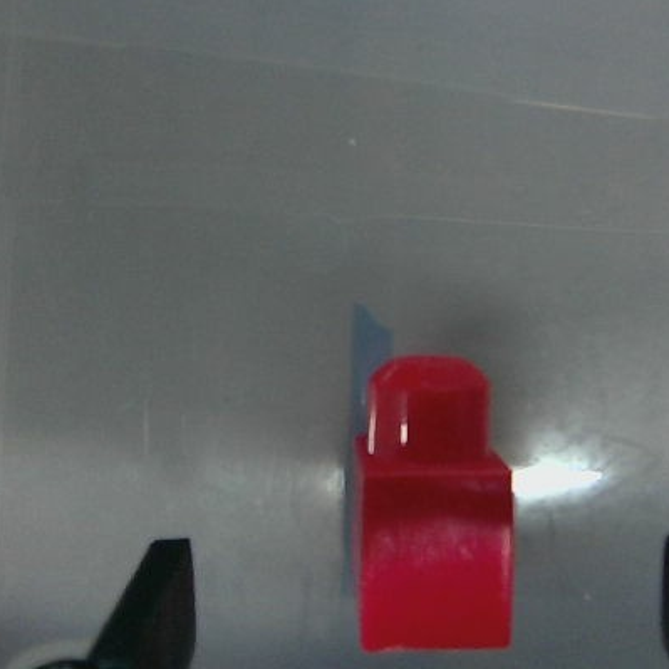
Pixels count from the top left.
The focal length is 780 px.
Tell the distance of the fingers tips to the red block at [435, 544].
0.5 cm
